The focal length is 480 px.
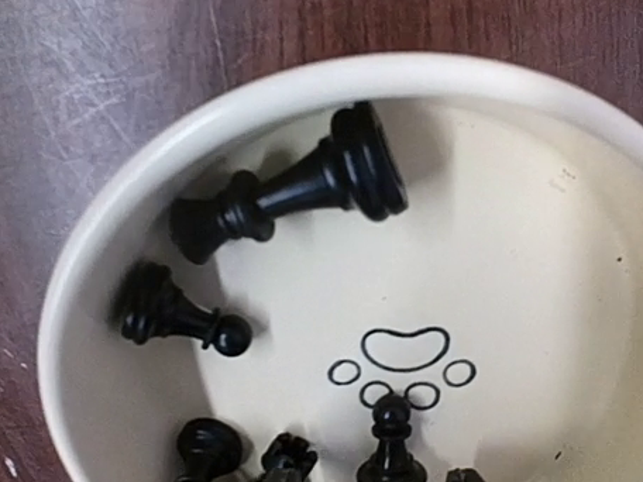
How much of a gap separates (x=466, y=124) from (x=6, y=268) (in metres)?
0.113

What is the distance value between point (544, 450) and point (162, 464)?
0.093 m

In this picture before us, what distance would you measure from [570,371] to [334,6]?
93 mm

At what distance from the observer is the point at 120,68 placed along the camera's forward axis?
3.48 inches

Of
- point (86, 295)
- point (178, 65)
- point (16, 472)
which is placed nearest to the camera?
point (86, 295)

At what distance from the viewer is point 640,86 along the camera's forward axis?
8.3cm

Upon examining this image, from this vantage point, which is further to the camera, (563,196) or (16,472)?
(16,472)

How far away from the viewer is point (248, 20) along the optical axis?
0.278ft

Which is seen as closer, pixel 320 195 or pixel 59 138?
pixel 320 195

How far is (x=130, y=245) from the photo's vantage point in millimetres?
76

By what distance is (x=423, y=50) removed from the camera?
0.085 m

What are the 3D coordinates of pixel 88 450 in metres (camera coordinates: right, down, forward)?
(-0.044, 0.039, 0.077)

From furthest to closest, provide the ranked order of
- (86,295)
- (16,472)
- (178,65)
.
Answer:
(16,472) > (178,65) > (86,295)

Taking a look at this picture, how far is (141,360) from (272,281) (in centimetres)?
3.2

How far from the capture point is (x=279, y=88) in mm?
53

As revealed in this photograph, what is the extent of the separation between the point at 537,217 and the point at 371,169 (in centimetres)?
3.8

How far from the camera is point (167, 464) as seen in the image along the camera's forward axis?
9.8 cm

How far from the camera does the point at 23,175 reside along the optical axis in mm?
97

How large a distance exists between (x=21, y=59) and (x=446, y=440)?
5.15 inches

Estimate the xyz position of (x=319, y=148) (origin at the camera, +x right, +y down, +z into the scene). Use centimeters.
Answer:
(0.0, -1.4, 7.1)

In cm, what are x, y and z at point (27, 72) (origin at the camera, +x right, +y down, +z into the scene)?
(-6.7, -3.7, 8.9)

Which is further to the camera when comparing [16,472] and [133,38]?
[16,472]

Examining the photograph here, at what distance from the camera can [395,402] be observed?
0.321 ft
